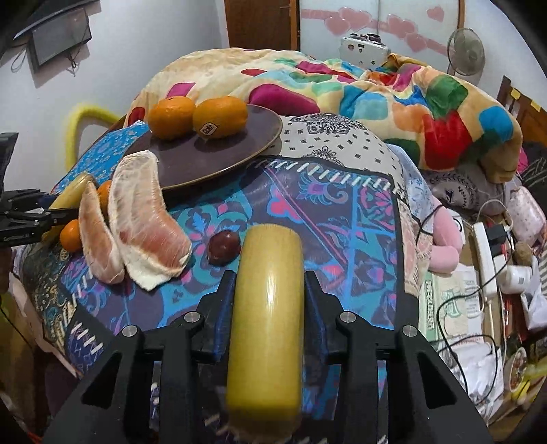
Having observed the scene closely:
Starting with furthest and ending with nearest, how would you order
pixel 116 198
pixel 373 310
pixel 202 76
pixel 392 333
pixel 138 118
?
pixel 138 118 → pixel 202 76 → pixel 116 198 → pixel 373 310 → pixel 392 333

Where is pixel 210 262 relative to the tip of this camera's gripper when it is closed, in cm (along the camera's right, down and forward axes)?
(-3.9, -1.3, 0.8)

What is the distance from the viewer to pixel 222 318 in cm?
7.8

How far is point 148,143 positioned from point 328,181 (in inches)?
9.13

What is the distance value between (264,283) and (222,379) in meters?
0.06

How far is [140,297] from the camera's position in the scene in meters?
0.12

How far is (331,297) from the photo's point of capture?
90 mm

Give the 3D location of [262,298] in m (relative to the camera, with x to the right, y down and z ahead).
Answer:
(-0.002, 0.032, 0.091)

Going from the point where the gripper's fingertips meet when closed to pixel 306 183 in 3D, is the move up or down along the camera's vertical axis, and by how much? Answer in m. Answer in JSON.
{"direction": "up", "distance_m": 0.073}

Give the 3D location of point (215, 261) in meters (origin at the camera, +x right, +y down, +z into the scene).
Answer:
(-0.035, 0.023, 0.136)

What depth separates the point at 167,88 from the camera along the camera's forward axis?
20.24 inches

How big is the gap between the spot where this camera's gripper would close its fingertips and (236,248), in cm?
3.2

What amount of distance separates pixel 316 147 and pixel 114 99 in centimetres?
151.6

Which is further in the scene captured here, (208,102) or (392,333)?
(208,102)

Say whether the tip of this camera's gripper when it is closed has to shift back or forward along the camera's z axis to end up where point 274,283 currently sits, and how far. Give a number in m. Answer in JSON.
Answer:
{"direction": "back", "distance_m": 0.036}

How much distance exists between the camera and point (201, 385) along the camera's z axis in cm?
8.8

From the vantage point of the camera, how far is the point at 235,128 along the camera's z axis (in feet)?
0.67

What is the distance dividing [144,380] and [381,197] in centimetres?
19.5

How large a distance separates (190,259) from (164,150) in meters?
0.17

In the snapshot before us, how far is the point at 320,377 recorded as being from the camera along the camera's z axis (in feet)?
0.29

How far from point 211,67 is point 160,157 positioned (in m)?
0.58

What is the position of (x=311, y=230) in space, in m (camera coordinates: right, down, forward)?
(0.031, 0.003, 0.148)

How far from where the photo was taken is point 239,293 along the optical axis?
0.10 metres

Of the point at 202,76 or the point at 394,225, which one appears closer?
the point at 394,225

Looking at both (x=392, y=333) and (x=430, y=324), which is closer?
(x=392, y=333)

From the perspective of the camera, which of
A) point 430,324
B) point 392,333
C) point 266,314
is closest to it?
point 392,333

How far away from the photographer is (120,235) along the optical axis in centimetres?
12.3
